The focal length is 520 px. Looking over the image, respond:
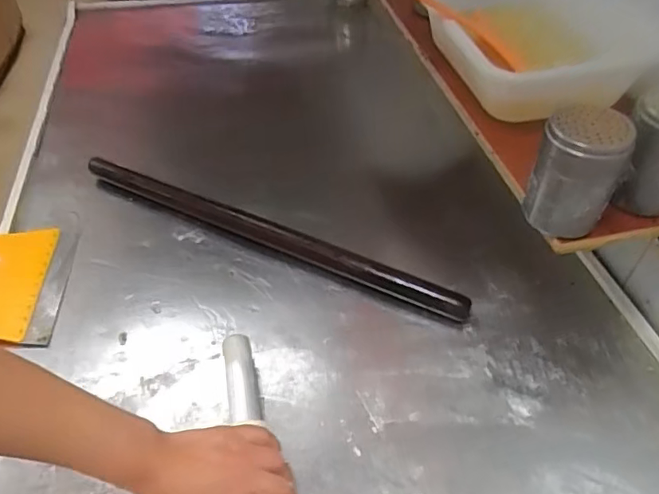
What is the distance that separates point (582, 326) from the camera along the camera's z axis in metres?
0.610

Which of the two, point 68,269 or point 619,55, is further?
point 68,269

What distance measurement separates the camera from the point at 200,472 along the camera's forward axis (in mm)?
428

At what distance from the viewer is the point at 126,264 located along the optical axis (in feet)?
2.240

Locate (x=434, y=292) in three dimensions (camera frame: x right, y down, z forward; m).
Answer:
(0.127, 0.055, 0.630)

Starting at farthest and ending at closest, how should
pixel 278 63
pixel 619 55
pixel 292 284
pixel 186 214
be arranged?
pixel 278 63 → pixel 186 214 → pixel 292 284 → pixel 619 55

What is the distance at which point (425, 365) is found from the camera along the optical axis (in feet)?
1.908

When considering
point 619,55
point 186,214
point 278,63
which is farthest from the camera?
point 278,63

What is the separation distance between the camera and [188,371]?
581 mm

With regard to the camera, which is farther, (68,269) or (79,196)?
(79,196)

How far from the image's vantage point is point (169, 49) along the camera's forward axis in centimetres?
114.1

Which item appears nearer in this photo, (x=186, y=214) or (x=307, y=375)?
(x=307, y=375)

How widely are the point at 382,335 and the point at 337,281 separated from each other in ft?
0.301

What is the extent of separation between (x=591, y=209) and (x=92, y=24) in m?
1.205

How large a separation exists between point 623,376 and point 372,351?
274 millimetres

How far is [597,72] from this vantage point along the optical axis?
53.8cm

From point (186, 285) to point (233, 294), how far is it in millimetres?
62

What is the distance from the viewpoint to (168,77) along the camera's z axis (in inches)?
43.88

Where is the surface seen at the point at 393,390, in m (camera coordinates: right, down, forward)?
(0.068, 0.154, 0.560)

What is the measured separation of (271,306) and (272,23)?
0.862 meters

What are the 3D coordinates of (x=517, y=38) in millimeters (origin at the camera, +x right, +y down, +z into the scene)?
(276, -306, 765)

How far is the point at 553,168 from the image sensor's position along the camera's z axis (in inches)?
17.34

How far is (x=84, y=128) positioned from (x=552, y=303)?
85.7cm
